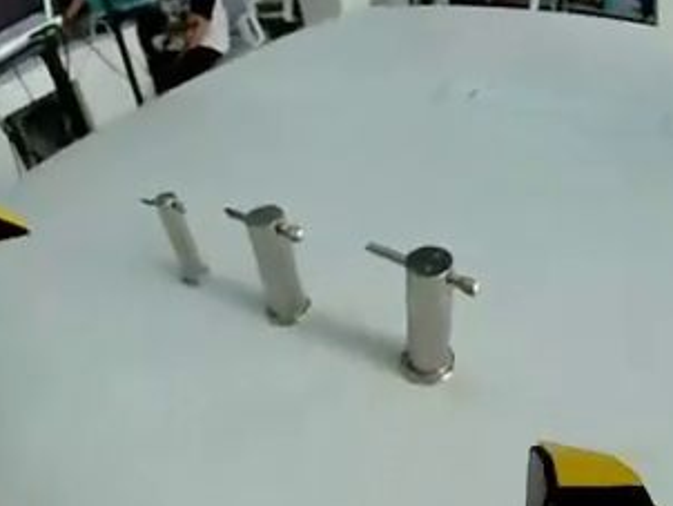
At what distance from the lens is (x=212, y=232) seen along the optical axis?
0.341 meters

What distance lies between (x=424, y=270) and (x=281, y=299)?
0.092 m

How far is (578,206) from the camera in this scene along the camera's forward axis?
0.992ft

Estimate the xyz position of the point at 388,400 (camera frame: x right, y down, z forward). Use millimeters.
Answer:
(25, 66, 207)

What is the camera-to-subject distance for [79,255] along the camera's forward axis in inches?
13.46

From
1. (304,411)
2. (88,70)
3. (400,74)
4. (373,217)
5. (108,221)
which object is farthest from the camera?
(88,70)

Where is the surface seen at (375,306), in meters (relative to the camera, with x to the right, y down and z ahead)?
(0.022, 0.029, 0.257)

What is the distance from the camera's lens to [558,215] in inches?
11.74

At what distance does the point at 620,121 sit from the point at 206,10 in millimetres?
2319

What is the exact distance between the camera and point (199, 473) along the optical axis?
0.184 m

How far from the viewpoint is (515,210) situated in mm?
309

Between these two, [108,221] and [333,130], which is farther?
[333,130]

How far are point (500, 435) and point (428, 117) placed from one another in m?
0.346

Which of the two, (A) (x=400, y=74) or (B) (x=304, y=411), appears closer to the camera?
(B) (x=304, y=411)

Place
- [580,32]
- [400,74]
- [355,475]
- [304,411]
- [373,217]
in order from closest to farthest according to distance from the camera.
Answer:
[355,475] < [304,411] < [373,217] < [400,74] < [580,32]

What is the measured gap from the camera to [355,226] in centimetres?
32.1

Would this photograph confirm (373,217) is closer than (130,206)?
Yes

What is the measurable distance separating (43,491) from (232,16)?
286.1cm

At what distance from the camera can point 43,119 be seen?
2238 millimetres

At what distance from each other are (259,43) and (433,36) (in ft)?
6.900

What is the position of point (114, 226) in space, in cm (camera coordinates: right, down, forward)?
(-18.8, -2.3, 37.2)

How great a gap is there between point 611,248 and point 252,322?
0.226 meters

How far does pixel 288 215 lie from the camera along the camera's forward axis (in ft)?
1.127
